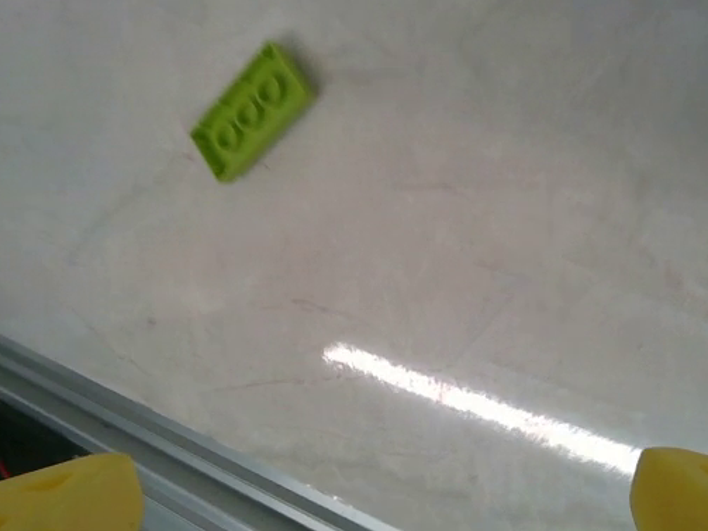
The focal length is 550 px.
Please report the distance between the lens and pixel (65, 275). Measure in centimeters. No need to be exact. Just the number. 36
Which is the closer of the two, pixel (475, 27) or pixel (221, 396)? pixel (475, 27)
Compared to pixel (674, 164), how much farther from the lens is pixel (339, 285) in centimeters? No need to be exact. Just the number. 7
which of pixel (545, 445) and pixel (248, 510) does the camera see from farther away pixel (248, 510)
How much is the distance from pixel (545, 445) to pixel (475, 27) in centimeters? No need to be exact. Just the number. 17
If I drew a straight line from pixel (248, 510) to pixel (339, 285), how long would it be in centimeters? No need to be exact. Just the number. 14
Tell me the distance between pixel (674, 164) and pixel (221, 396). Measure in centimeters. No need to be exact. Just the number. 24
